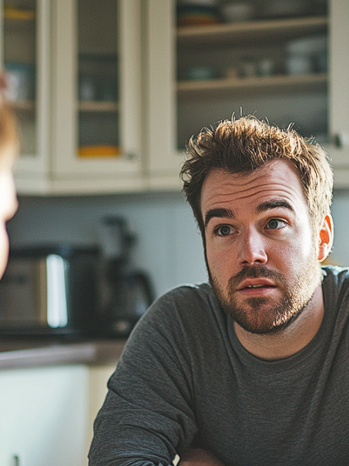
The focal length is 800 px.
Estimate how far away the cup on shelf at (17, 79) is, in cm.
278.1
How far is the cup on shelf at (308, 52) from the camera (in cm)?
264.6
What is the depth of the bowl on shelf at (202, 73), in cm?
279.7
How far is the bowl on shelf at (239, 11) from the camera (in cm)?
275.4
